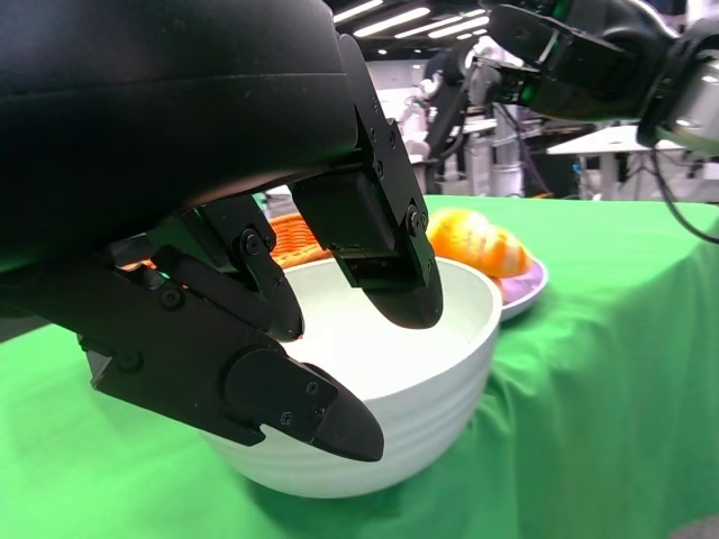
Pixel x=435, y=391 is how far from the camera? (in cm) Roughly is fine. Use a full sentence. The range from the camera to pixel x=435, y=391 is 18 cm.
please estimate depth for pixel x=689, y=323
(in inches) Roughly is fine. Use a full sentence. From where the picture was taken, pixel x=689, y=323 is about 20 in away.
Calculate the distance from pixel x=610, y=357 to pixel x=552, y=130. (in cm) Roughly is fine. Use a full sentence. Pixel x=552, y=130 lies at a distance from pixel x=610, y=357 of about 320 cm.
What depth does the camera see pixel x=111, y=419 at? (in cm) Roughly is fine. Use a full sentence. In this image, the depth of pixel x=111, y=419 is roughly 35 cm.
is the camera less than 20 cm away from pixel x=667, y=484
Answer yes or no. no
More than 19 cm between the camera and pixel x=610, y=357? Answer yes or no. yes
